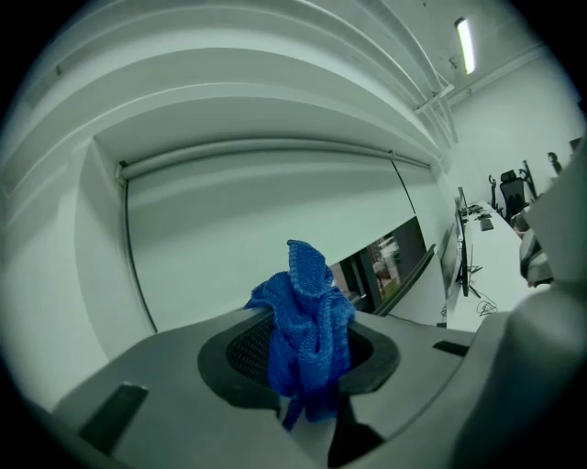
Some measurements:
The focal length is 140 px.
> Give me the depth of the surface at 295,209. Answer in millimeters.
About 547 mm.
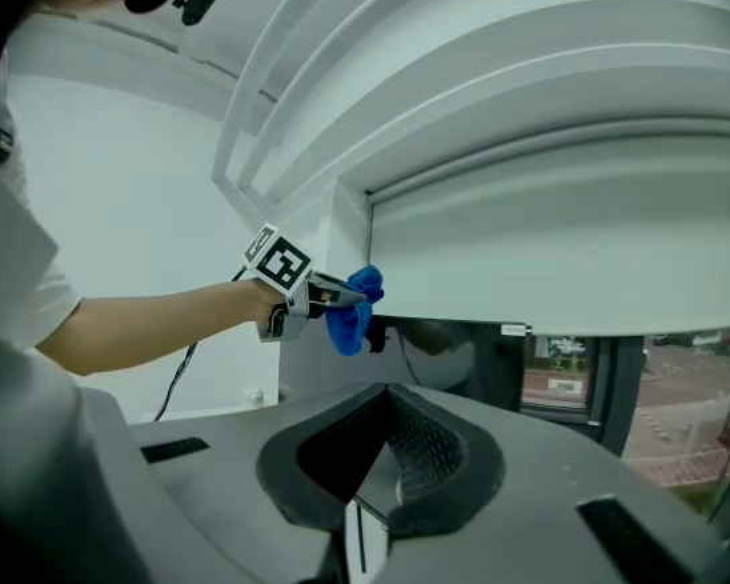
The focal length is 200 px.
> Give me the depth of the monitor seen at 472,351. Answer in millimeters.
About 199 mm.
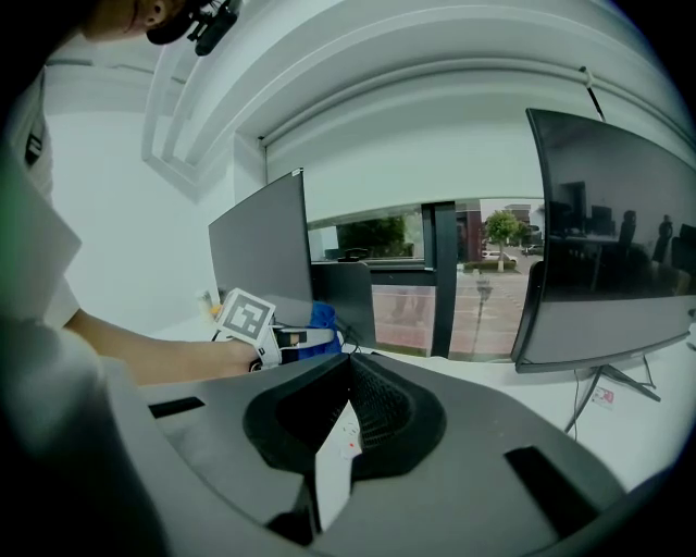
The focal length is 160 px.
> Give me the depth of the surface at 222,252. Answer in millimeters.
About 538 mm.
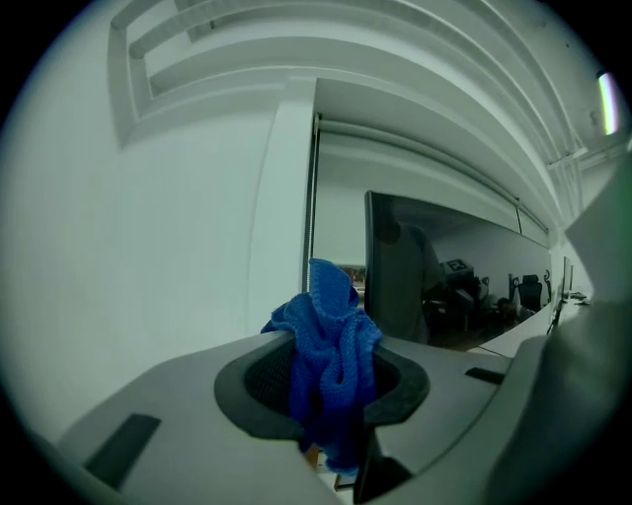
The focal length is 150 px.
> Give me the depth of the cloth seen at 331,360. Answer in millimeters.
About 83 mm.
